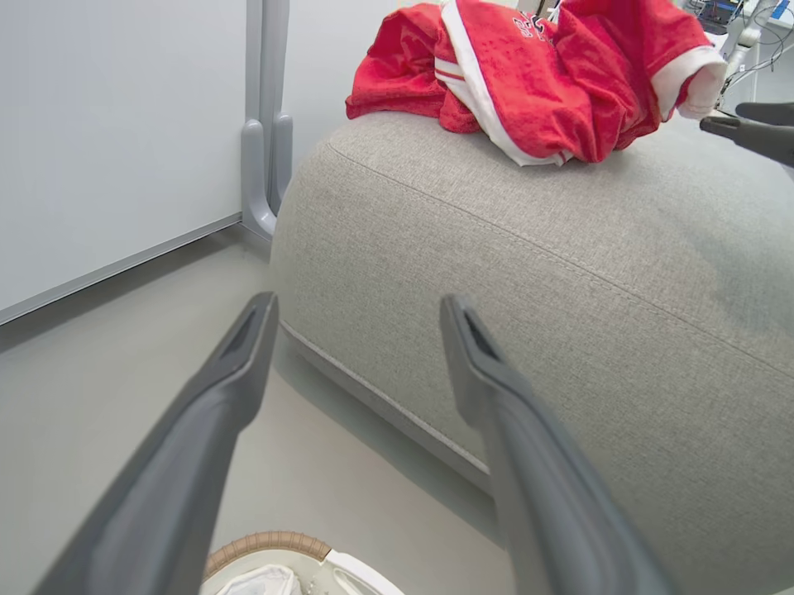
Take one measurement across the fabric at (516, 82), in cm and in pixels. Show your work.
Actual size ≈ 32.6 cm
Edge pixels: (354, 82), (720, 82)
Size in pixels = 720 − 354 = 366 px
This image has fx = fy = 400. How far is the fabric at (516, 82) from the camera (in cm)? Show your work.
Distance from the camera = focal length × actual size ÷ size in pixels = 400 × 32.6 ÷ 366 = 35.6 cm
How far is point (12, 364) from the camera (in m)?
0.51
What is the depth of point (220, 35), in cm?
52.9
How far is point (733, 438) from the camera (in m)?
0.26
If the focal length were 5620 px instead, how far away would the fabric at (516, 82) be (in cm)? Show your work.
Distance from the camera = focal length × actual size ÷ size in pixels = 5620 × 32.6 ÷ 366 = 500.6 cm
